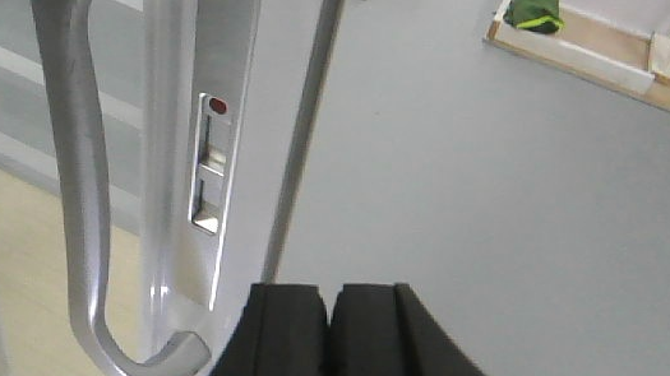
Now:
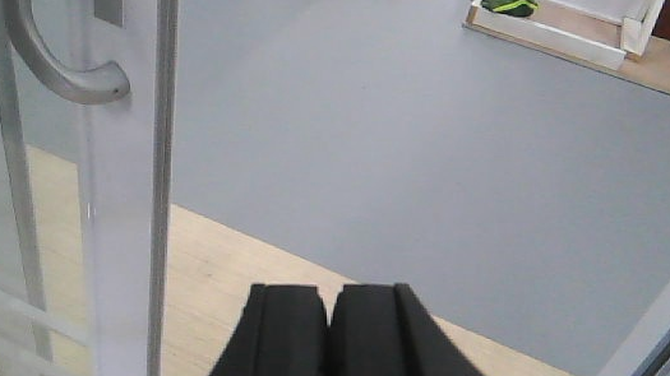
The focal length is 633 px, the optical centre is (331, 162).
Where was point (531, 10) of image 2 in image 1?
[556, 28]
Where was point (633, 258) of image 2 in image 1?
[655, 317]
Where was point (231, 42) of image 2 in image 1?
hidden
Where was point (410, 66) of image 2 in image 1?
[426, 88]
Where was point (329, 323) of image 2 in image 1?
on the gripper
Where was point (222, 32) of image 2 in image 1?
hidden
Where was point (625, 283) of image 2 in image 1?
[646, 347]
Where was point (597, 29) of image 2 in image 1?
[625, 46]
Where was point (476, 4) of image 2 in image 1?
[499, 18]
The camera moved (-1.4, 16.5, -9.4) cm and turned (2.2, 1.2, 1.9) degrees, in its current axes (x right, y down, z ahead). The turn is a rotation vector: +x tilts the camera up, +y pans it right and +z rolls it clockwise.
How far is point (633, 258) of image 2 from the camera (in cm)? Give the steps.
Same point in image 1: (655, 317)
Lens distortion: small
Without the rotation = (655, 317) rotated by (-2.2, -1.2, -1.9) degrees = (647, 331)
Disparity in y = 331 - 258 = 73 px
Pixels from centre = 331 - 162 = 169 px
Depth = (focal length × move down - pixels from centre × move ahead) / disparity = (633 × 16.5 - 169 × (-9.4)) / 73 = (10444.5 - (-1588.6)) / 73 = 12033.1 / 73 = 164.8 cm
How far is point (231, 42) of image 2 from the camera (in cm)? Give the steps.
Same point in image 1: hidden, so can't triangulate
Depth ≈ 218.9 cm
